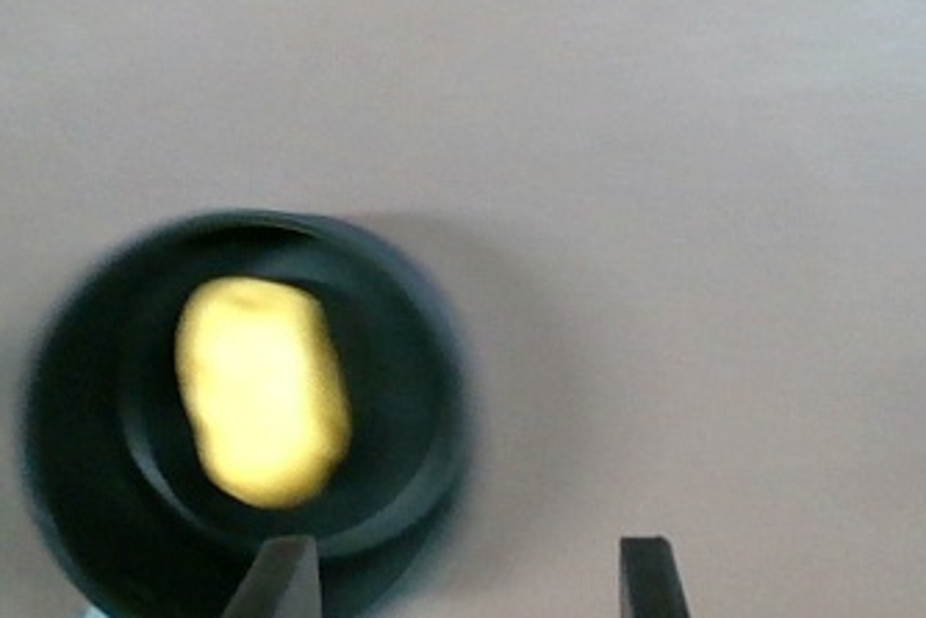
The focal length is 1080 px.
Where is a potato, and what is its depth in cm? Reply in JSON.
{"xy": [259, 392], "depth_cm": 42.1}
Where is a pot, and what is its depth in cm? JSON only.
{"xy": [87, 486], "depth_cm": 41.9}
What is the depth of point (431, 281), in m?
0.473
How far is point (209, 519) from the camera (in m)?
0.462
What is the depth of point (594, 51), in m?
0.471
